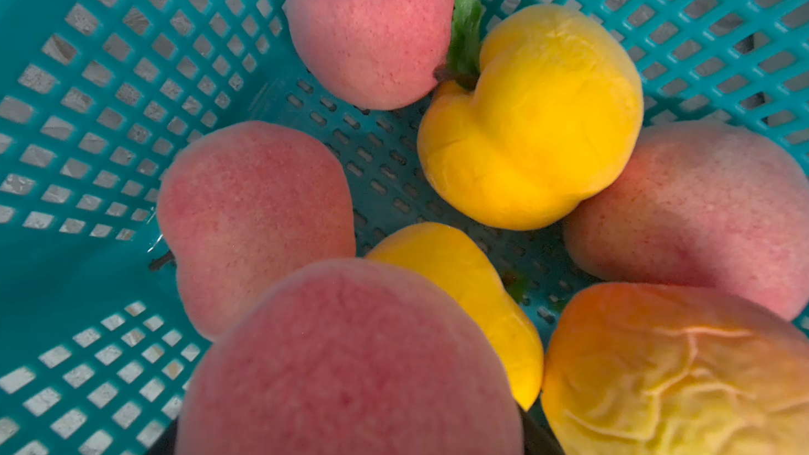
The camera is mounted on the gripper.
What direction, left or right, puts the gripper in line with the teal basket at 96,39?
Looks like left.

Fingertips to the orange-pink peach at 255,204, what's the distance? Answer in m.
Something like 0.064 m.

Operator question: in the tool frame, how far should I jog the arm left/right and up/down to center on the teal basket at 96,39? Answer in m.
The in-plane displacement from the gripper axis to the teal basket at 96,39 amounts to 0.082 m left and 0.079 m up.

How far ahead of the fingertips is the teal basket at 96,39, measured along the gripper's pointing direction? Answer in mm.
About 65 mm, forward only.

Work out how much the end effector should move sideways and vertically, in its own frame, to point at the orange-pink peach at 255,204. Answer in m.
The gripper should go 0.032 m left and 0.035 m up.

